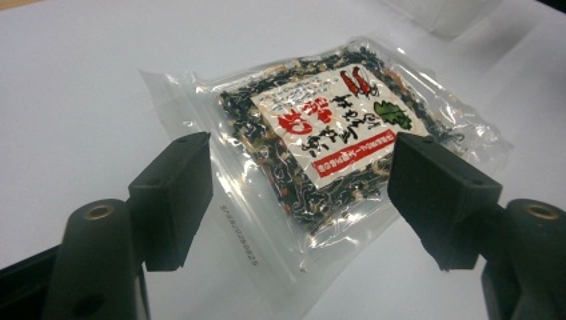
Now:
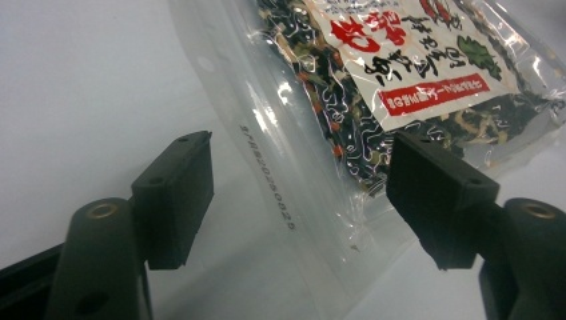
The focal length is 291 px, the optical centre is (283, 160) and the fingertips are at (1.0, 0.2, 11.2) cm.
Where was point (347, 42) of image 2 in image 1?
[289, 130]
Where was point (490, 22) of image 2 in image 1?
[406, 80]
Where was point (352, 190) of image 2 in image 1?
[298, 232]
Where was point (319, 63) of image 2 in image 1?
[271, 150]
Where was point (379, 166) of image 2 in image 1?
[316, 213]
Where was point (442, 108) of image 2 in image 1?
[360, 163]
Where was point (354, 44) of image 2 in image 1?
[293, 131]
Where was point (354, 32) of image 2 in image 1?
[295, 120]
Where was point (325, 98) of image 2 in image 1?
[275, 174]
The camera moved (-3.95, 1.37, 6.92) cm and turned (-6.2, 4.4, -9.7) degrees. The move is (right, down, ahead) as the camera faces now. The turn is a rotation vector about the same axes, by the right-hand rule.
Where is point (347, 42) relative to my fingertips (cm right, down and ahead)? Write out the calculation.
In image 1: (289, 130)
Lens distortion: small
Without the rotation = (289, 130) rotated by (6.2, -4.4, 9.7) degrees = (274, 97)
Parallax in x = 274 − 347 = -73 px
Pixels from centre = 274 − 283 = -9 px
Depth = (focal length × move right − pixels from centre × move ahead) ÷ parallax = (291 × (-3.95) − (-9) × 6.92) ÷ (-73) = (-1149.45 − (-62.28)) ÷ (-73) = -1087.17 ÷ (-73) = 14.9 cm
Right of the camera = (x − centre x) × depth ÷ focal length = (347 − 283) × 14.9 ÷ 291 = 3.3 cm
Down from the camera = (y − centre y) × depth ÷ focal length = (42 − 160) × 14.9 ÷ 291 = -6.0 cm
From the fingertips = (right, down, depth) − fingertips = (3.3, -6.0, 14.9) − (1.0, 0.2, 11.2) = (2.3, -6.2, 3.7) cm
If I closed now, would that point be between the fingertips? no
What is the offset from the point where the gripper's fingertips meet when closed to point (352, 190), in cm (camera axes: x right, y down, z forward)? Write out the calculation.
In image 1: (298, 232)
Lens distortion: small
Without the rotation = (298, 232) rotated by (6.2, -4.4, 9.7) degrees = (266, 199)
Parallax in x = 266 − 352 = -86 px
Pixels from centre = 266 − 283 = -17 px
Depth = (focal length × move right − pixels from centre × move ahead) ÷ parallax = (291 × (-3.95) − (-17) × 6.92) ÷ (-86) = (-1149.45 − (-117.64)) ÷ (-86) = -1031.81 ÷ (-86) = 12.0 cm
Right of the camera = (x − centre x) × depth ÷ focal length = (352 − 283) × 12.0 ÷ 291 = 2.8 cm
Down from the camera = (y − centre y) × depth ÷ focal length = (190 − 160) × 12.0 ÷ 291 = 1.2 cm
From the fingertips = (right, down, depth) − fingertips = (2.8, 1.2, 12.0) − (1.0, 0.2, 11.2) = (1.8, 1.0, 0.8) cm
If I closed now, would that point be between the fingertips? maybe
